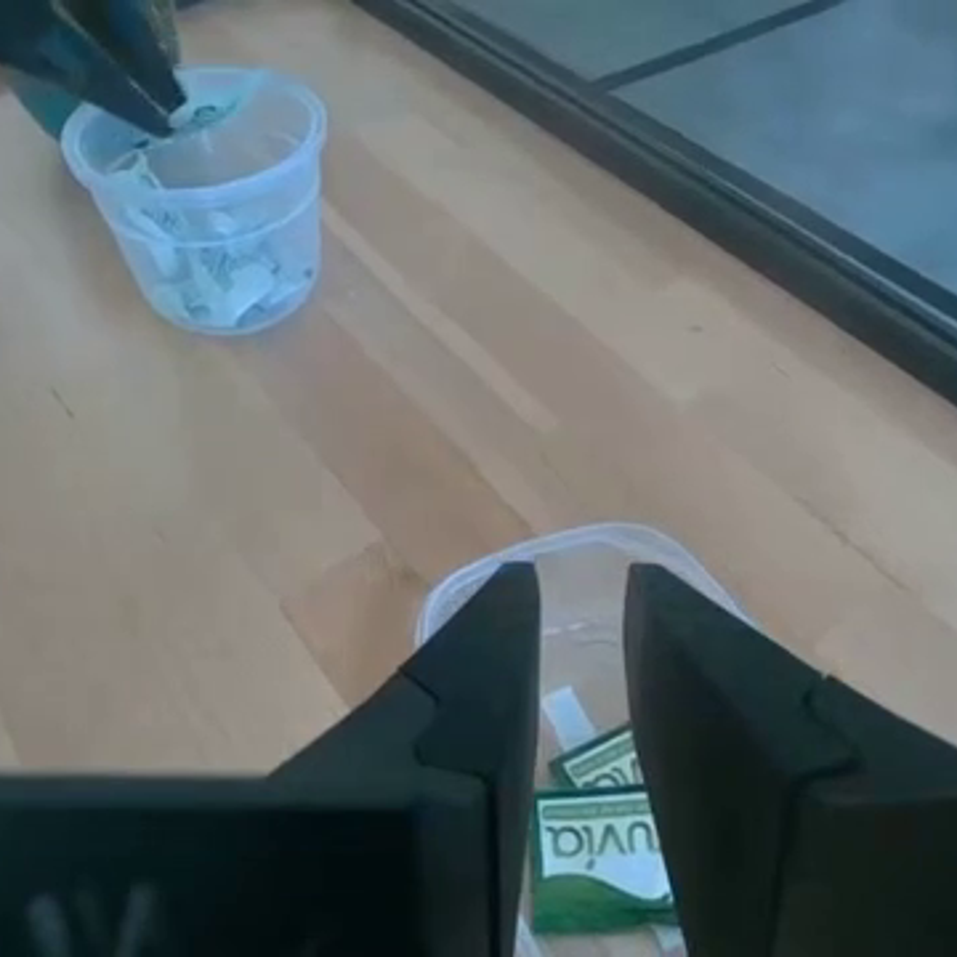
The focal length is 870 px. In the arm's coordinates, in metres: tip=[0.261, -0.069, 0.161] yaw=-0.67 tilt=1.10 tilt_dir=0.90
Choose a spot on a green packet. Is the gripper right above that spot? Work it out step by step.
Green packet: pixel (602, 881)
Where the gripper would land: below the picture
Gap right in the picture ≈ 0.021 m
Gap up in the picture ≈ 0.022 m
Picture right, in the arm's axes = (cos(yaw), sin(yaw)) = (cos(-0.67), sin(-0.67)) = (0.784, -0.621)
Picture up, in the arm's axes = (-sin(yaw), cos(yaw)) = (0.621, 0.784)
Move = gap right × picture right + gap up × picture up = 0.021 × (0.784, -0.621) + 0.022 × (0.621, 0.784) = (0.030, 0.004) m
Target = tip + move = (0.261, -0.069) + (0.030, 0.004) = (0.291, -0.065) m
Distance to move = √(0.030² + 0.004²) = 0.030 m
Lined up (within 0.02 m)? 0.030 ≥ 0.02, so no
